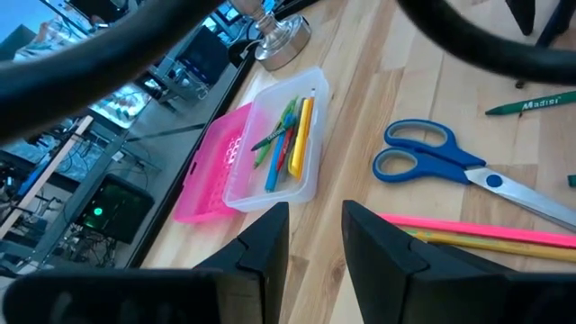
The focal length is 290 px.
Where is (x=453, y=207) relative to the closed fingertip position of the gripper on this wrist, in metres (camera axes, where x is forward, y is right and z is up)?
(0.131, 0.125, -0.016)

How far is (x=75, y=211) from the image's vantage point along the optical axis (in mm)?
2512

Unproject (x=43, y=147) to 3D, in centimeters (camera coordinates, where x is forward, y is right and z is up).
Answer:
(281.2, -240.4, 17.5)

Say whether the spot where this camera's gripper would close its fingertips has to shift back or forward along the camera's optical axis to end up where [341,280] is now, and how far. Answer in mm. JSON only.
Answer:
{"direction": "forward", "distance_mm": 159}

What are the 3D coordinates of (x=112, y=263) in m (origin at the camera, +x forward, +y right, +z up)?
(2.638, -1.617, -0.897)

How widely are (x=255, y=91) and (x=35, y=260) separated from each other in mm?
2996

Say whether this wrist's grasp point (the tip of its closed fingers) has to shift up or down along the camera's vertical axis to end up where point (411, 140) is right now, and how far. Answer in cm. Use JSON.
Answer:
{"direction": "up", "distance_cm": 4.3}

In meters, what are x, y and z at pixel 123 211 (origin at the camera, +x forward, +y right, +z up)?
(2.635, -1.513, -0.418)

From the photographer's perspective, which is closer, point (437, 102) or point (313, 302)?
point (313, 302)

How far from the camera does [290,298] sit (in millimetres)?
292

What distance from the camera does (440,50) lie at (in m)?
0.34

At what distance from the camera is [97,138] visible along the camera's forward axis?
9.395ft

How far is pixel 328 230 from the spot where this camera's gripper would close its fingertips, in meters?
0.21

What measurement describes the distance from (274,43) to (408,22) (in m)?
0.27

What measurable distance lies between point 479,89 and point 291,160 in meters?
0.22

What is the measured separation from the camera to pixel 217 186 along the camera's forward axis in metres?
0.49

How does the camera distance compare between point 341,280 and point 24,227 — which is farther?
point 24,227

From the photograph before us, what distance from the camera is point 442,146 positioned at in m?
0.27

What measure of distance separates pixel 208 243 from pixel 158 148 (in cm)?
348.2

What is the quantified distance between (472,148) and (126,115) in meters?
4.02

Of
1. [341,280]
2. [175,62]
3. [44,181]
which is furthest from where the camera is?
[175,62]

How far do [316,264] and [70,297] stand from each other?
0.28 metres

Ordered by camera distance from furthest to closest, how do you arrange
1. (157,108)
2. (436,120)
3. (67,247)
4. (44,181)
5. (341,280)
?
(157,108) > (67,247) > (44,181) > (436,120) > (341,280)

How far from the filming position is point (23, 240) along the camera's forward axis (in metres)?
2.48

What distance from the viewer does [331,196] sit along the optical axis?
1.078 feet

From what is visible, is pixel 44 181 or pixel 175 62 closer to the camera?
pixel 44 181

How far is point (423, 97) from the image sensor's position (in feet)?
1.05
